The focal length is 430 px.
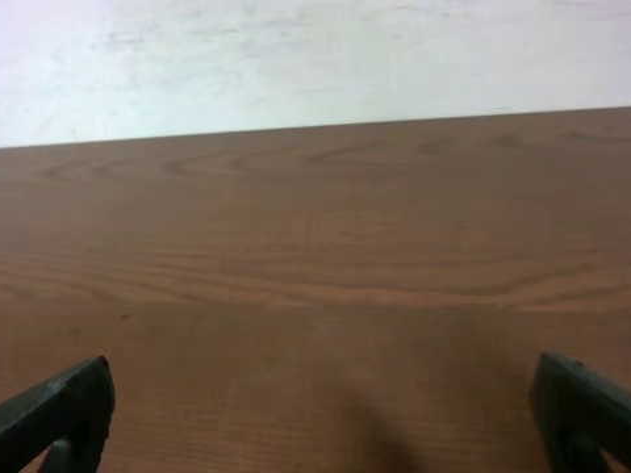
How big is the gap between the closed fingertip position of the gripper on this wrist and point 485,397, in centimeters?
19.2

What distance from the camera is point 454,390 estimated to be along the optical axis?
25.5 cm

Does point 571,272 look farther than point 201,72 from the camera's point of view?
No

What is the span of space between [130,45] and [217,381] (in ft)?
1.690

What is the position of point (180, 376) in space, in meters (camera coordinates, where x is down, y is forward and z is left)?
(0.096, 0.292, 0.092)

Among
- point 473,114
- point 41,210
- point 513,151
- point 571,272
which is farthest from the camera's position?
point 473,114

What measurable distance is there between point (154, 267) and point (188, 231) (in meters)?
0.055

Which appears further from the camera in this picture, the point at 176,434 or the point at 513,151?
the point at 513,151

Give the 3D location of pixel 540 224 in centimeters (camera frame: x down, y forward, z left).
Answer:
(-1.1, 36.6, -19.6)

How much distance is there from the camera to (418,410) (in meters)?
0.248

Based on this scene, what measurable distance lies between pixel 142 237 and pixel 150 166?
0.569 feet

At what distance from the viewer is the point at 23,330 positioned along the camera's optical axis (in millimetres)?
353

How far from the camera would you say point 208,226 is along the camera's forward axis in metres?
0.439

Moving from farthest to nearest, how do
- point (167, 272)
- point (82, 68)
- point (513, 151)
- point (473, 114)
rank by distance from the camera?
point (82, 68), point (473, 114), point (513, 151), point (167, 272)

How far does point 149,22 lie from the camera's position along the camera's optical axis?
1.877 feet

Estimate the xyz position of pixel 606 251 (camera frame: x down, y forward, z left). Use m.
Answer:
(0.012, 0.328, -0.228)

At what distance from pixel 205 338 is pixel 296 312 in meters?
0.070

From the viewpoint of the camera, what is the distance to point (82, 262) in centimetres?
41.9

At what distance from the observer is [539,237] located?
1.161 feet

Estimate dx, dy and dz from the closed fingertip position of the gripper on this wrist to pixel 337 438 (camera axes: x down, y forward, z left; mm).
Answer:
(81, 148, -12)

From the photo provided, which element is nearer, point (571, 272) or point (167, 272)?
point (571, 272)

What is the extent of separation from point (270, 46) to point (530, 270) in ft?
1.410

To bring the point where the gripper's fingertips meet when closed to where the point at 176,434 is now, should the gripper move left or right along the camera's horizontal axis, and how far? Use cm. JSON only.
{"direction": "left", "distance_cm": 8.5}

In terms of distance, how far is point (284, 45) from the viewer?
559 mm

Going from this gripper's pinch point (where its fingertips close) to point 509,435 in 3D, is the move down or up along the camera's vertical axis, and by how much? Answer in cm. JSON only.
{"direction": "down", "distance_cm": 7.4}

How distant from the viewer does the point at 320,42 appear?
1.802ft

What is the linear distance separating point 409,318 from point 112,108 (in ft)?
1.902
